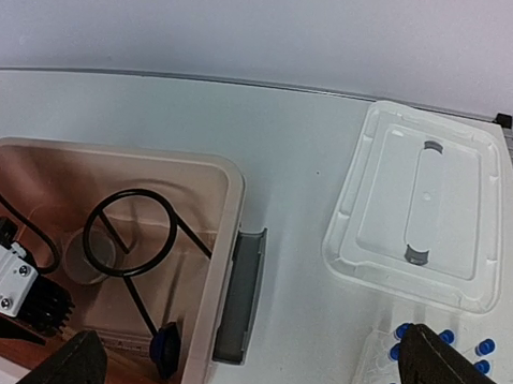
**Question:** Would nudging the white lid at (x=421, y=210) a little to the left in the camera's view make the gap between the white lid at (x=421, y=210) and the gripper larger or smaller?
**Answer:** smaller

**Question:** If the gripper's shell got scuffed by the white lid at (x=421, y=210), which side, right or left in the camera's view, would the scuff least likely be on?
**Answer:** left

